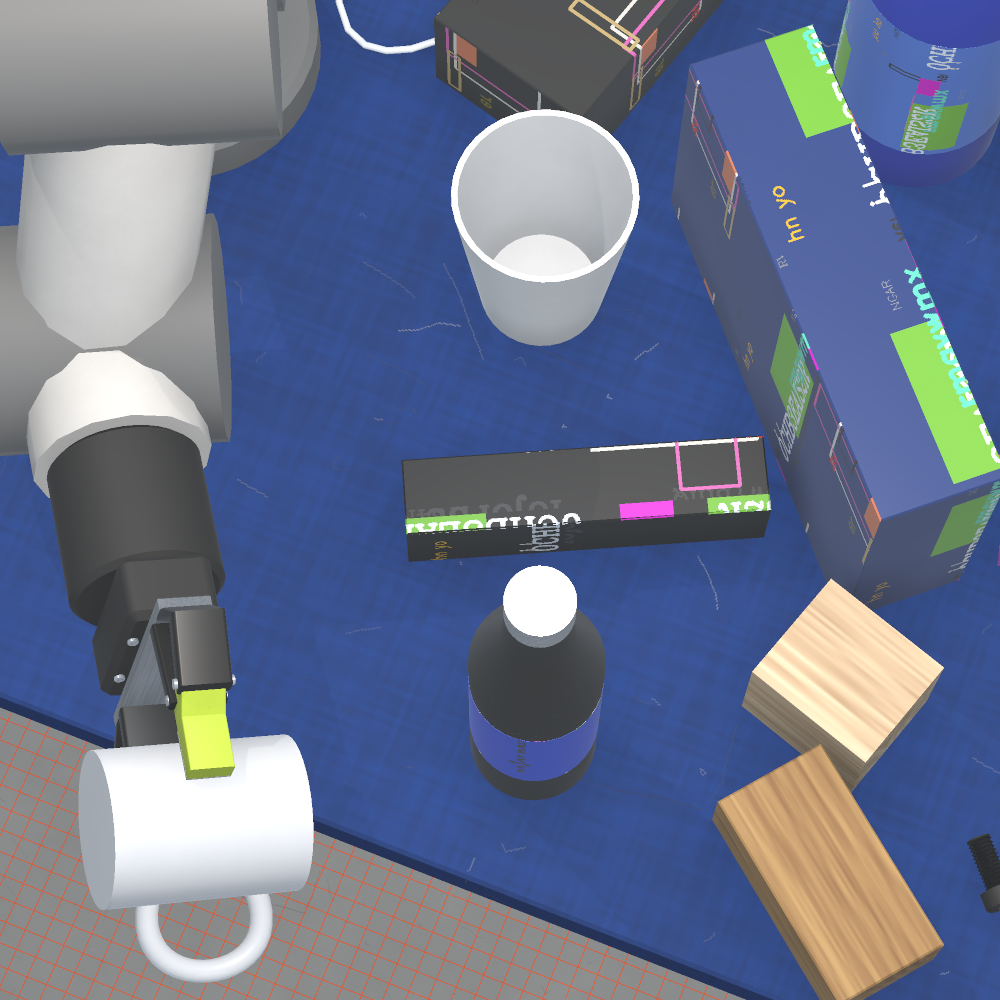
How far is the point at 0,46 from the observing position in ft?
4.103

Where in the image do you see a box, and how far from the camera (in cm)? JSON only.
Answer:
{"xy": [831, 322], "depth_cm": 137.3}

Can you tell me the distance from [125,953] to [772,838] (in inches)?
32.62

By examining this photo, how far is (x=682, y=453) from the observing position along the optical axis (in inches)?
57.93

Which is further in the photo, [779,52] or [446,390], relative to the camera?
[446,390]

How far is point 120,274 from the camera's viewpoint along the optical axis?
1360mm

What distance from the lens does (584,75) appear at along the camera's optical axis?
1.510 metres

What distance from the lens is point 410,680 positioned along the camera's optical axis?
1.482 meters

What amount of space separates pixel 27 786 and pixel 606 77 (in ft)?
2.846

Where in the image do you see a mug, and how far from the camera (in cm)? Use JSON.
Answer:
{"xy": [195, 839], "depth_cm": 128.9}

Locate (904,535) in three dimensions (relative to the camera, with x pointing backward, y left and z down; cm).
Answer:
(-138.1, -18.1, 1.6)

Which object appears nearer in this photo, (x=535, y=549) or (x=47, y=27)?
(x=47, y=27)

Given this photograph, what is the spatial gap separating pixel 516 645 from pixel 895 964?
26.0 centimetres

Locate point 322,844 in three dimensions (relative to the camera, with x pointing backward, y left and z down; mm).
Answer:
(-2159, 124, 241)

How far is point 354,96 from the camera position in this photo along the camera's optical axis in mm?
1579

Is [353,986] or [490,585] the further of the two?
[353,986]

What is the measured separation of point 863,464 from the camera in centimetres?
135.2

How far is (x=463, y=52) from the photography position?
1531 mm

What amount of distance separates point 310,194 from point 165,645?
1.081 ft
